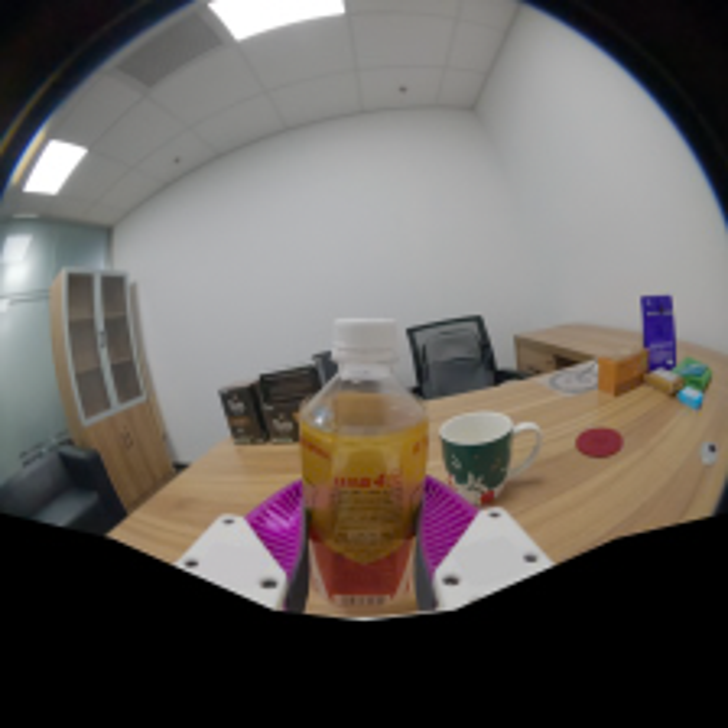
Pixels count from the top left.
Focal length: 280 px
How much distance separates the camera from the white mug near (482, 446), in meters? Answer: 0.261 meters
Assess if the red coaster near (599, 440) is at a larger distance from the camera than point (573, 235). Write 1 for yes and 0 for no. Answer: 0
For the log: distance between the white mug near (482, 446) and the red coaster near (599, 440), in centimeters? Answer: 24.3 centimeters
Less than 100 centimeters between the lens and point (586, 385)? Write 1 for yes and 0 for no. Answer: 1
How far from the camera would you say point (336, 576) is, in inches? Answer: 4.1 inches
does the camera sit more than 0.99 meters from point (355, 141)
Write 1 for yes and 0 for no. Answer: 1
